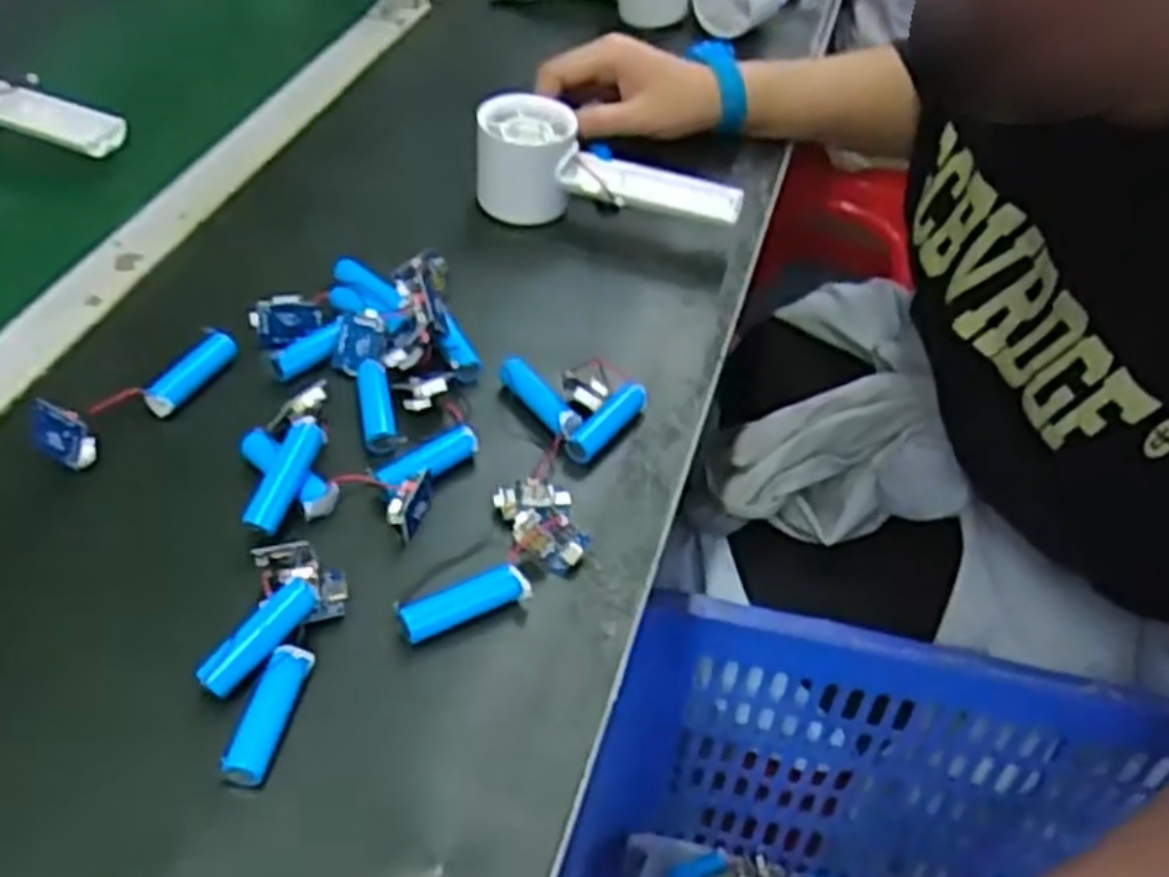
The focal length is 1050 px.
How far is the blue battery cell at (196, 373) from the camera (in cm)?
50.5
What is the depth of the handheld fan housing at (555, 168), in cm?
62.0
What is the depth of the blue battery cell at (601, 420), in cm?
50.3
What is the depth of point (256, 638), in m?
0.390
